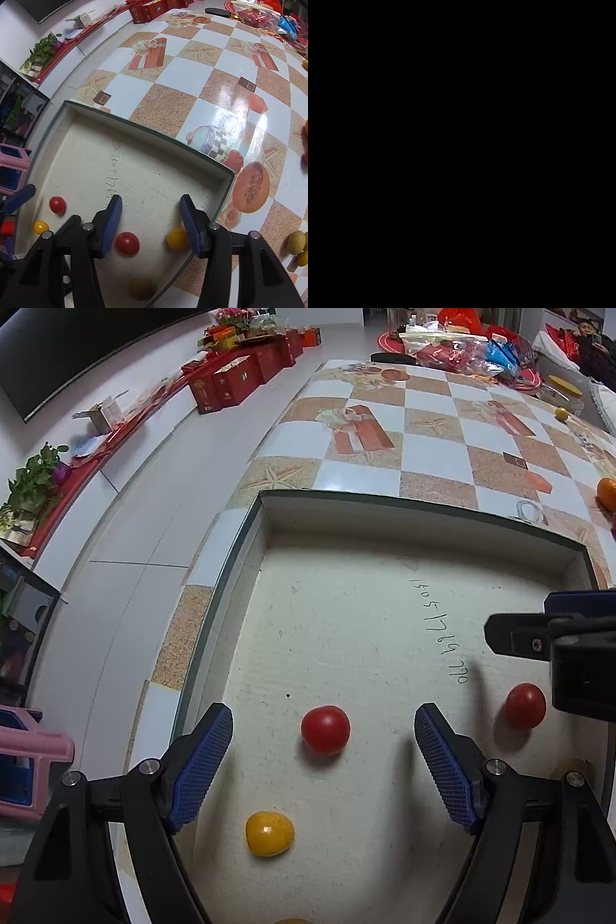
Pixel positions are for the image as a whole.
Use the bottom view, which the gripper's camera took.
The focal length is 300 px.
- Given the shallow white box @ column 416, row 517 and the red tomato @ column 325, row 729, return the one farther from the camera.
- The shallow white box
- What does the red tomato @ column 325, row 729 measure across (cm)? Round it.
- Approximately 2 centimetres
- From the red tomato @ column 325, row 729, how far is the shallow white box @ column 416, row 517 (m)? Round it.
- Approximately 0.12 metres
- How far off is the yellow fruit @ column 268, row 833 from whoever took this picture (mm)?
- Approximately 103 millimetres
